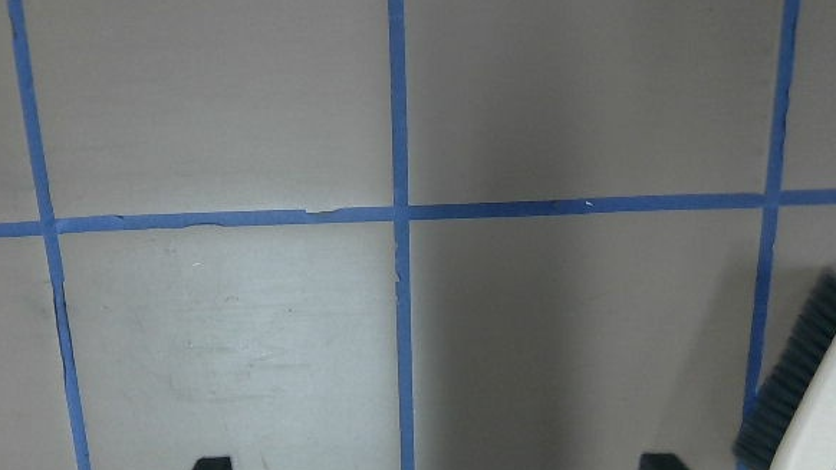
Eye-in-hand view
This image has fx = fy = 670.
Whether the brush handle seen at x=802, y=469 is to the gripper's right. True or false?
True.
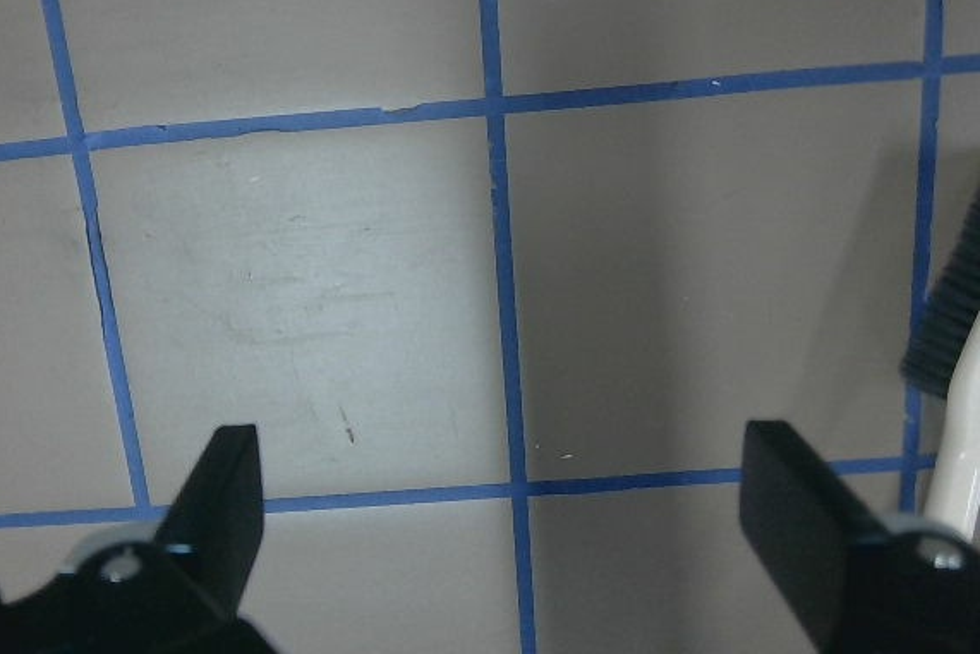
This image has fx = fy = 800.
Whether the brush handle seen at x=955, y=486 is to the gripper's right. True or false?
True.
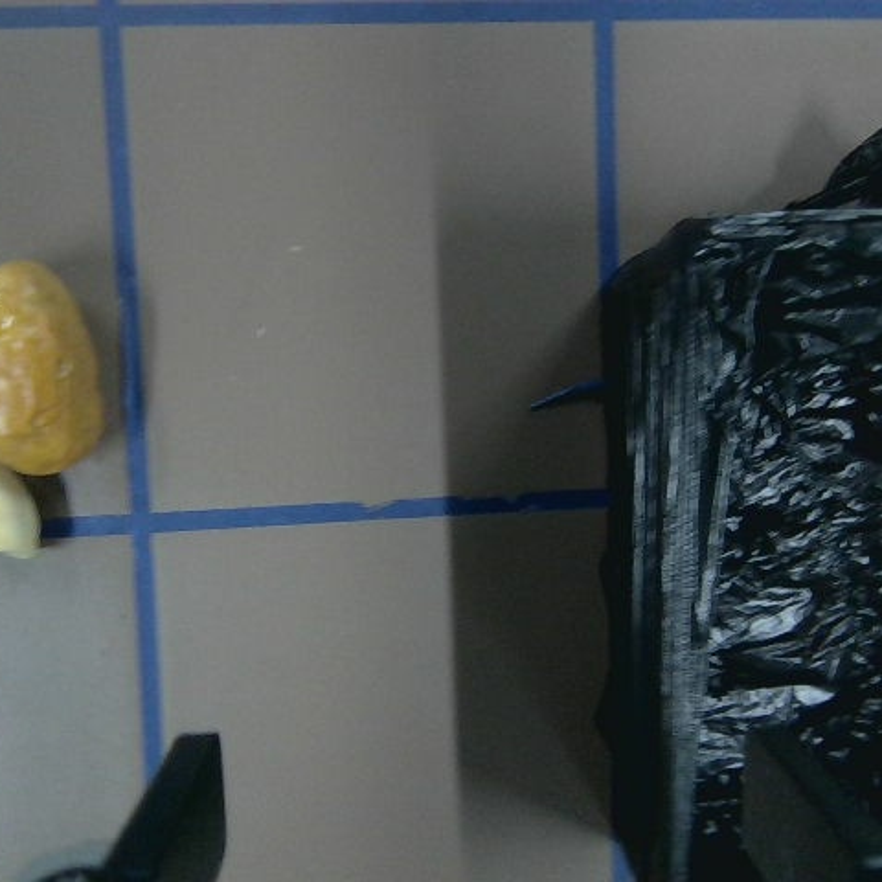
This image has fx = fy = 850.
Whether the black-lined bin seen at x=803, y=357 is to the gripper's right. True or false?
True.
